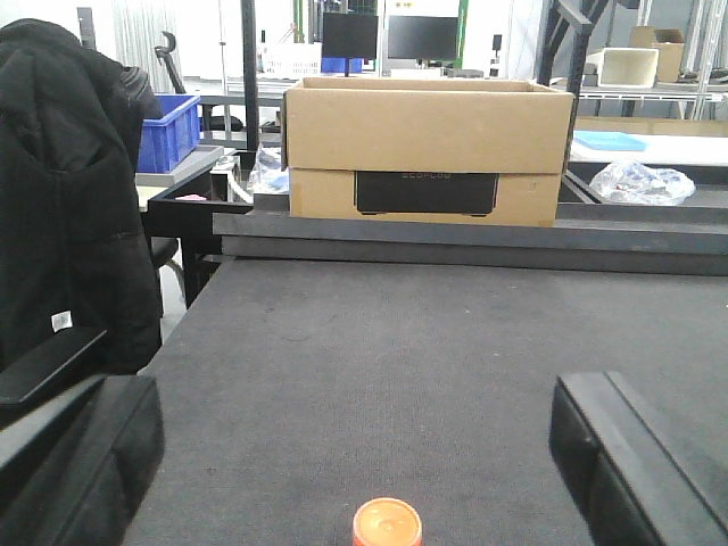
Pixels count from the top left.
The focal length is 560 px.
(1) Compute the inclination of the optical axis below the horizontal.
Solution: 24 degrees.
